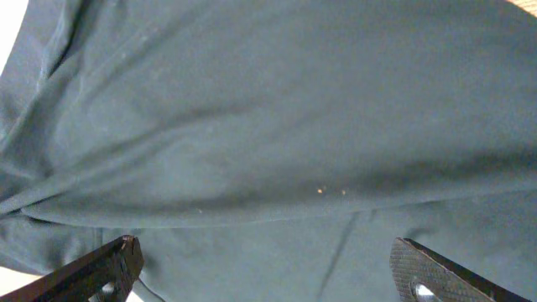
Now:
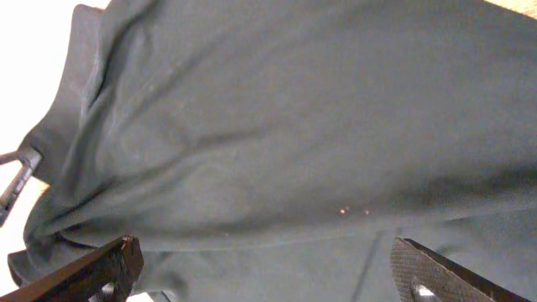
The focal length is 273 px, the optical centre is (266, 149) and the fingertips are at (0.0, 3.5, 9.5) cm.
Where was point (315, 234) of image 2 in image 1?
[290, 213]
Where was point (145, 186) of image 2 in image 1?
[115, 161]
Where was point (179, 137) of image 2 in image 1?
[153, 110]
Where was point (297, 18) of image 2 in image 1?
out of view
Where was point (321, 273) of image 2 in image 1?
[295, 252]
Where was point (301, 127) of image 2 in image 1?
[283, 105]
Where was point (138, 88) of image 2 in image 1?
[110, 54]
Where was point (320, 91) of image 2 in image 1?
[304, 69]
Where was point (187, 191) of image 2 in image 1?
[161, 167]
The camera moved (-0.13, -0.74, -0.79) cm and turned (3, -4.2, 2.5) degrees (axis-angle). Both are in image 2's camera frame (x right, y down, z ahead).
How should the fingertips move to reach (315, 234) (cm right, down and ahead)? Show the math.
In image 1: (290, 213)
Lens distortion: small
Without the rotation = (290, 213) rotated by (-3, 4.2, -2.5) degrees = (314, 227)
Parallax in y = 227 - 234 = -7 px, too small to triangulate
Depth by eye ≈ 24.0 cm
Right of the camera = (x - centre x) × depth / focal length = (315 - 266) × 24.0 / 273 = 4.3 cm
Down from the camera = (y - centre y) × depth / focal length = (234 - 149) × 24.0 / 273 = 7.5 cm
From the fingertips = (right, down, depth) - fingertips = (4.3, 7.5, 24.0) - (0.0, 3.5, 9.5) = (4.3, 4.0, 14.5) cm
Would closing now pinch that exact spot? no
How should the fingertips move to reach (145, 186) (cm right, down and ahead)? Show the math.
In image 1: (115, 161)
Lens distortion: small
Without the rotation = (115, 161) rotated by (-3, 4.2, -2.5) degrees = (141, 181)
Parallax in y = 181 - 186 = -5 px, too small to triangulate
Depth by eye ≈ 28.1 cm
Right of the camera = (x - centre x) × depth / focal length = (145 - 266) × 28.1 / 273 = -12.5 cm
Down from the camera = (y - centre y) × depth / focal length = (186 - 149) × 28.1 / 273 = 3.8 cm
From the fingertips = (right, down, depth) - fingertips = (-12.5, 3.8, 28.1) - (0.0, 3.5, 9.5) = (-12.5, 0.3, 18.6) cm
Would closing now pinch that exact spot? no
